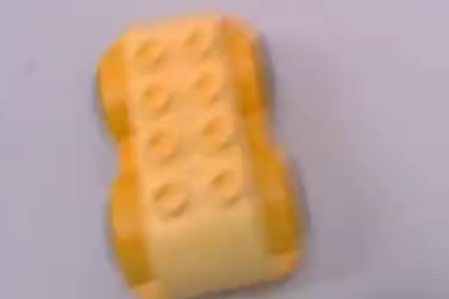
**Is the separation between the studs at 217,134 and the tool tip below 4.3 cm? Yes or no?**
No.

